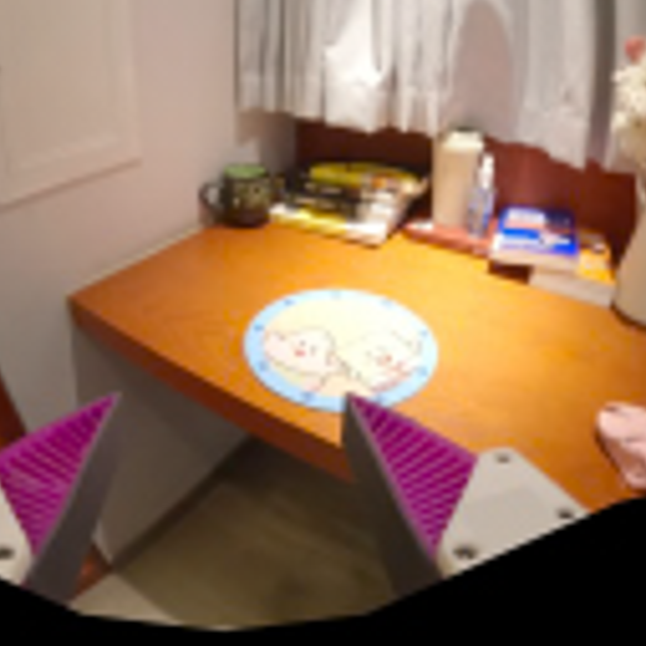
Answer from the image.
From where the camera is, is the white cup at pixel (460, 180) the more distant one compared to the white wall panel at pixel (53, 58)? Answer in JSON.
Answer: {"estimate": true}
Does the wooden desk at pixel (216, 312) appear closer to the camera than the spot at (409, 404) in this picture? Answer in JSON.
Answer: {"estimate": false}
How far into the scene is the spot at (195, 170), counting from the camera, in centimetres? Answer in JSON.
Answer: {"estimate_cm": 69.2}
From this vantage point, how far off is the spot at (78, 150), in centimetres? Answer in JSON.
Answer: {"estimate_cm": 48.1}
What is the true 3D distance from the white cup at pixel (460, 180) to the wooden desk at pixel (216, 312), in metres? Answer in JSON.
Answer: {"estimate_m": 0.448}
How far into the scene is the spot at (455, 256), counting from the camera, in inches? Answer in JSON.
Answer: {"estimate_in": 27.5}
